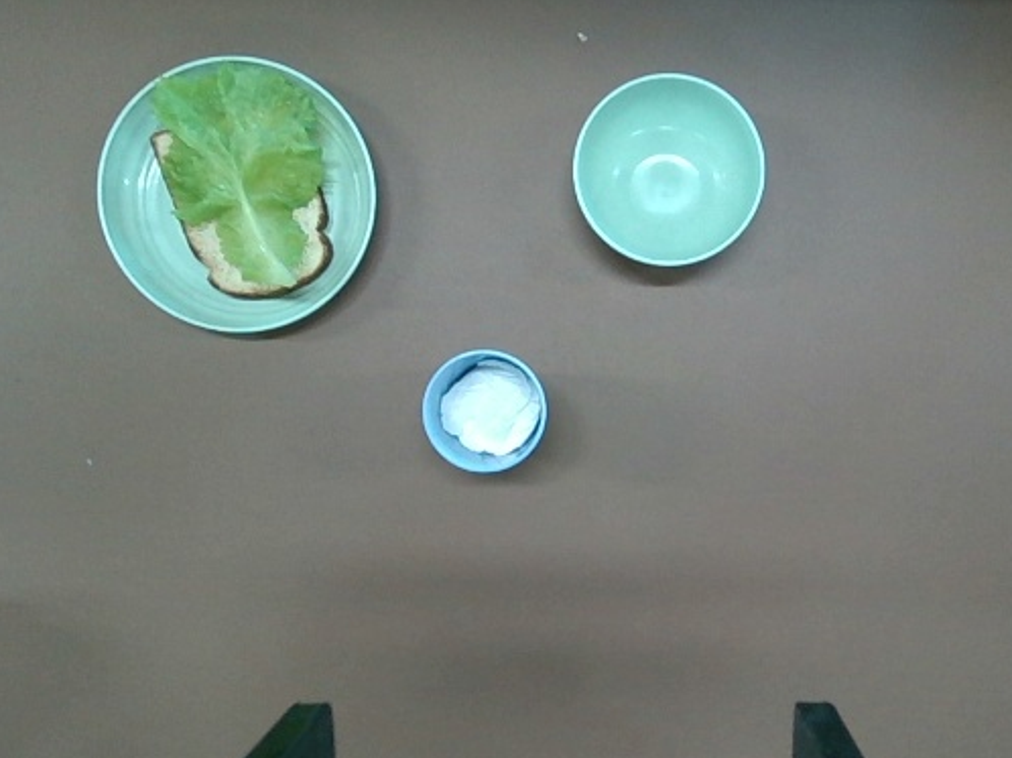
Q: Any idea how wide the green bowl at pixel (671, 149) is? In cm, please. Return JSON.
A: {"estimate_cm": 13.6}
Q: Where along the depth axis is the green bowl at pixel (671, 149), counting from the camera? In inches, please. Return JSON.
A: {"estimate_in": 23.3}
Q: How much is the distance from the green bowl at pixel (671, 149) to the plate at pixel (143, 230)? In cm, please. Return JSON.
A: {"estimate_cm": 39.8}
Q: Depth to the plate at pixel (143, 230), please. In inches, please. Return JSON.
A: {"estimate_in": 22.8}
